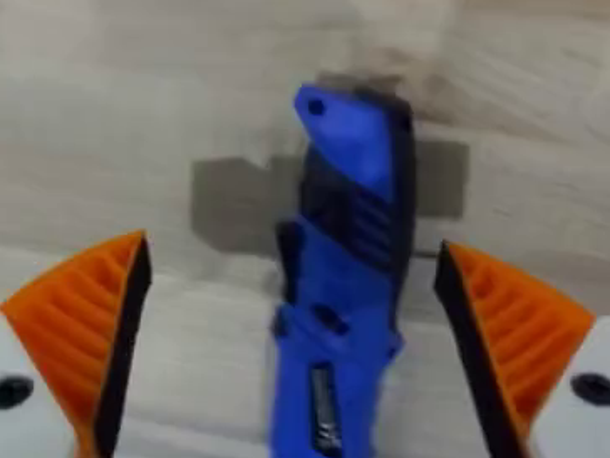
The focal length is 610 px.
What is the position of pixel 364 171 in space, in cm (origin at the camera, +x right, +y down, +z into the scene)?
(2.2, -2.1, 22.7)

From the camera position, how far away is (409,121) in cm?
23.8

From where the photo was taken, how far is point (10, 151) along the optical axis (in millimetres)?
278

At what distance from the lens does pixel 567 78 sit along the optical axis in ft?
0.801

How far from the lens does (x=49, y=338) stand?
13.6cm

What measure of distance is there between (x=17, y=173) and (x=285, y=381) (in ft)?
0.511

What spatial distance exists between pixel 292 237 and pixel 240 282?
5.5 centimetres

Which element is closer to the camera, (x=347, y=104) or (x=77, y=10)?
(x=347, y=104)

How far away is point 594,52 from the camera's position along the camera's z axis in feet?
0.788

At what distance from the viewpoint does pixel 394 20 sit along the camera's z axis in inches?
9.55

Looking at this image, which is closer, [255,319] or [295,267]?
[295,267]

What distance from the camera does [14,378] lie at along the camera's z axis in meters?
0.120

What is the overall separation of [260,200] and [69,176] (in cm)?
8.9

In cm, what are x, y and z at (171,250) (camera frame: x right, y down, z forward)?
(-6.3, 1.0, 28.7)

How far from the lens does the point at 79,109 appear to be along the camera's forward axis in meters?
0.268

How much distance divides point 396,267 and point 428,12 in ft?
0.329

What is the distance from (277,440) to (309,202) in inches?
5.35

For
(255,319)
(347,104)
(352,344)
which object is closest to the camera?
(347,104)

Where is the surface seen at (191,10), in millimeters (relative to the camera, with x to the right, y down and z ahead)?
(-46, -89, 249)

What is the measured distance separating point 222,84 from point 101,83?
2.08 inches

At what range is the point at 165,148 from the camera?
0.270 meters

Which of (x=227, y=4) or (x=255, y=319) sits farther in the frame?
(x=255, y=319)

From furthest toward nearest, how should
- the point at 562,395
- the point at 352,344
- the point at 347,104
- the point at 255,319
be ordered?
the point at 255,319
the point at 352,344
the point at 347,104
the point at 562,395
